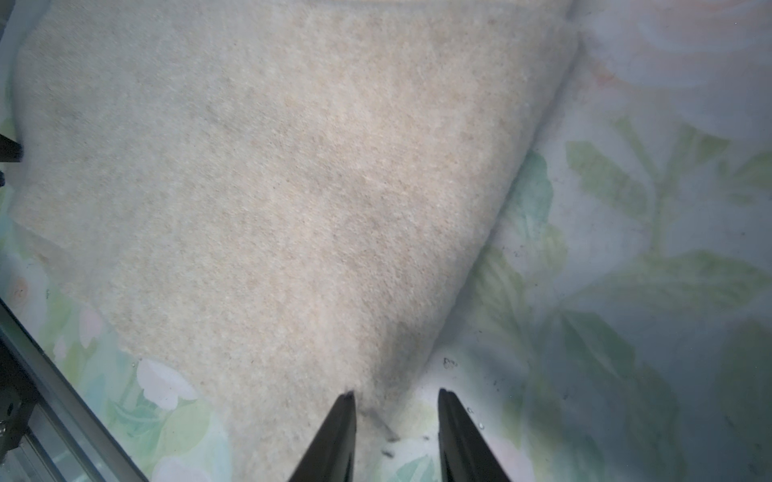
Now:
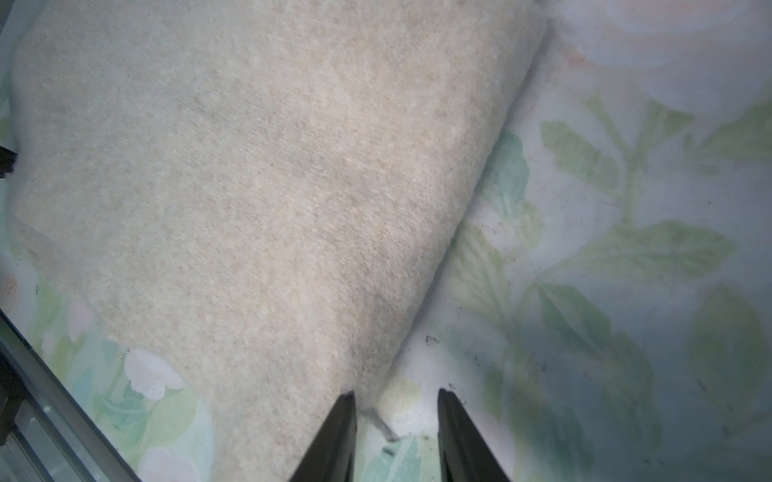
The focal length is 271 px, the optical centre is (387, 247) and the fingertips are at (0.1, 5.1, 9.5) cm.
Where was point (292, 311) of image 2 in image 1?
[311, 333]
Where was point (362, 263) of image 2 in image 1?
[385, 291]
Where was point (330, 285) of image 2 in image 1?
[352, 313]
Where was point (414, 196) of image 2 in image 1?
[439, 222]
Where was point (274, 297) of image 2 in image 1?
[291, 317]
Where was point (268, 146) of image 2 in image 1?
[283, 160]
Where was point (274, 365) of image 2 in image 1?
[292, 388]
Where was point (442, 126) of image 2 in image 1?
[468, 150]
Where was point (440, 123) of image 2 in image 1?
[466, 147]
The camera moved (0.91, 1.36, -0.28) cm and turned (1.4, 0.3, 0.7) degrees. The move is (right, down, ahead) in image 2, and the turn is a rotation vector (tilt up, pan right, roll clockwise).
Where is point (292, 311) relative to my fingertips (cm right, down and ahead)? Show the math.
Match in image 1: (311, 333)
Lens distortion: small
Corrected for the turn = (311, 333) rotated by (-1.4, -0.3, -0.7) degrees = (310, 341)
Disparity in y = 341 − 311 = 30 px
Pixels from centre = 341 − 247 = 94 px
Depth = (focal length × move down − pixels from centre × move ahead) / disparity = (271 × 1.36 − 94 × (-0.28)) / 30 = (368.56 − (-26.32)) / 30 = 394.88 / 30 = 13.2 cm
Right of the camera ≈ -4.6 cm
Down from the camera ≈ 2.9 cm
From the fingertips = (right, down, depth) − fingertips = (-4.6, 2.9, 13.2) − (0.1, 5.1, 9.5) = (-4.7, -2.2, 3.7) cm
If I closed now, would that point be between the fingertips? no
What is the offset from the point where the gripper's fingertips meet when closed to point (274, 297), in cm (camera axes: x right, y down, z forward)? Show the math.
Match in image 1: (291, 317)
Lens distortion: small
Corrected for the turn = (291, 317) rotated by (-1.4, -0.3, -0.7) degrees = (290, 325)
Disparity in y = 325 − 297 = 28 px
Pixels from centre = 325 − 247 = 78 px
Depth = (focal length × move down − pixels from centre × move ahead) / disparity = (271 × 1.36 − 78 × (-0.28)) / 28 = (368.56 − (-21.84)) / 28 = 390.4 / 28 = 13.9 cm
Right of the camera ≈ -5.8 cm
Down from the camera ≈ 2.4 cm
From the fingertips = (right, down, depth) − fingertips = (-5.8, 2.4, 13.9) − (0.1, 5.1, 9.5) = (-5.9, -2.7, 4.4) cm
If I closed now, would that point be between the fingertips? no
